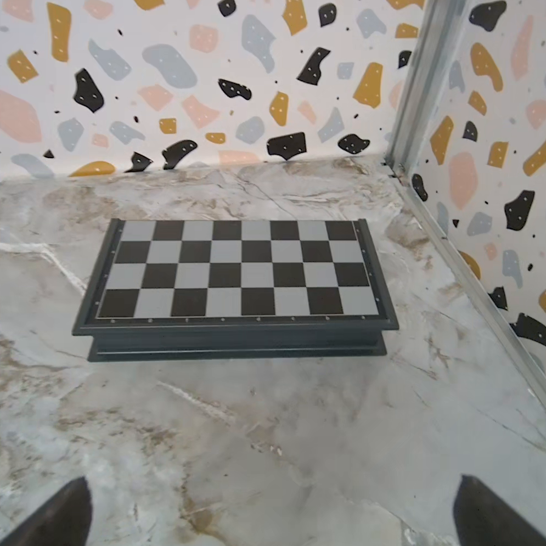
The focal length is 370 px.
Prompt: Estimate the left/right move needed to align the gripper with the black-and-white chequered board at pixel x=276, y=276. I need it in inches. Return JSON. Use signs: + is left.
Response: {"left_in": -0.2}

Prompt: The black-and-white chequered board at pixel x=276, y=276: still ahead of the fingertips after they advance 20 inches in the direction they face? Return JSON.
Response: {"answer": false}

